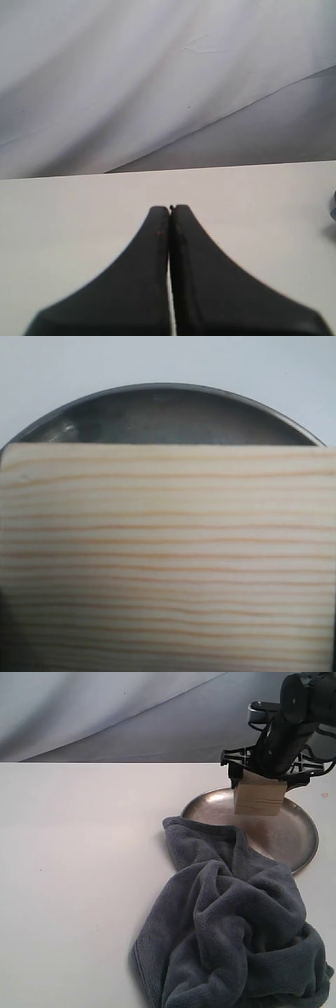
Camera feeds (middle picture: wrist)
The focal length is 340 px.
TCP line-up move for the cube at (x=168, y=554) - Left 0.0 inches and up 1.4 inches.
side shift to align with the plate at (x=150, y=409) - Left 0.3 inches.
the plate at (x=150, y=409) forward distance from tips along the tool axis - 4.3 inches.
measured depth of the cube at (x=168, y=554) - 2.9 inches.
